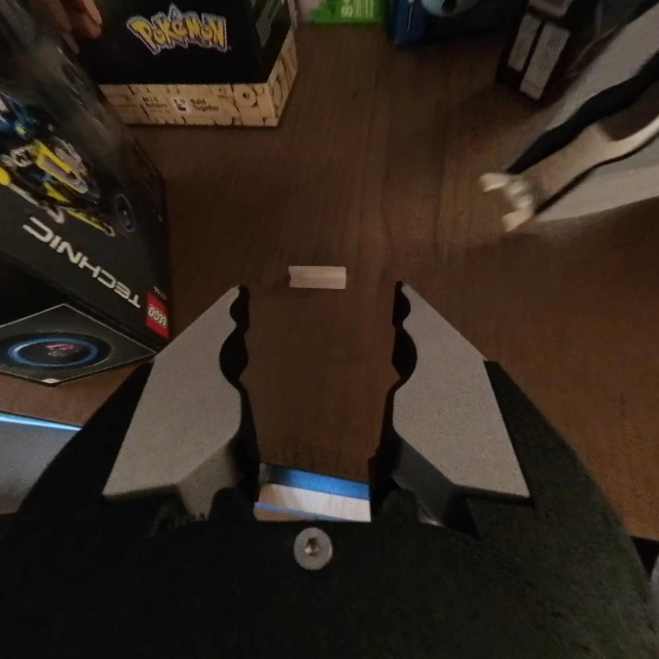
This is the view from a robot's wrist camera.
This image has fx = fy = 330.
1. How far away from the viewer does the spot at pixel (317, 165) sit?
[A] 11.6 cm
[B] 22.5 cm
[B]
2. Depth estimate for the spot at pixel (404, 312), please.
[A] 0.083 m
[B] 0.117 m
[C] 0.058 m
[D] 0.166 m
[B]
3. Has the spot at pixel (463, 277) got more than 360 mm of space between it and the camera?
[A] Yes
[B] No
[B]
